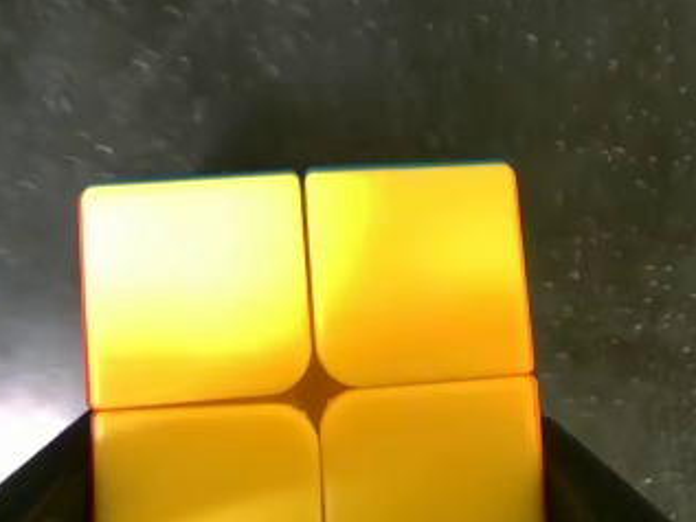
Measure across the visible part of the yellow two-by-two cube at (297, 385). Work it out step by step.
True span ≈ 5.1 cm
Edge pixels: (89, 394), (530, 376)
Span in the image = √((530 - 89)² + (394 - 376)²) = 441 px
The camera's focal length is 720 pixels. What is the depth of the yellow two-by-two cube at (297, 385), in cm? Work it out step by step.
Depth = focal length · true span / span in the image = 720 · 5.1 / 441 = 8.3 cm
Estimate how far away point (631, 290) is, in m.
0.144
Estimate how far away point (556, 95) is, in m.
0.145
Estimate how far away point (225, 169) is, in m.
0.137
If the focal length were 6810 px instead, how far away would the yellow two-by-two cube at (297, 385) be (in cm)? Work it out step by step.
Depth = focal length · true span / span in the image = 6810 · 5.1 / 441 = 78.8 cm
